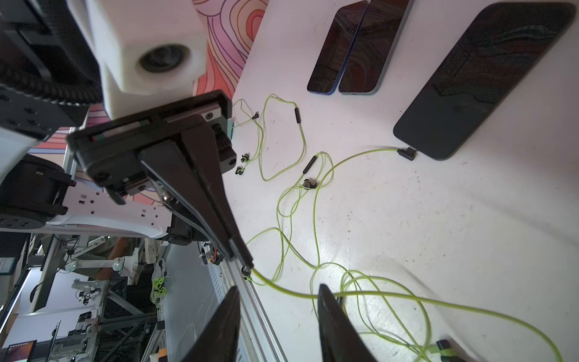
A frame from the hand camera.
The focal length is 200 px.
Relative to the gripper, the angled plug located at (406, 153) is on the right.
Looking down the gripper's axis, the fingertips are behind the angled plug located at (406, 153) by 17.5 centimetres.
In the gripper's frame, the angled plug located at (406, 153) sits relative to its pointing line, up or down, at 0.5 centimetres up.
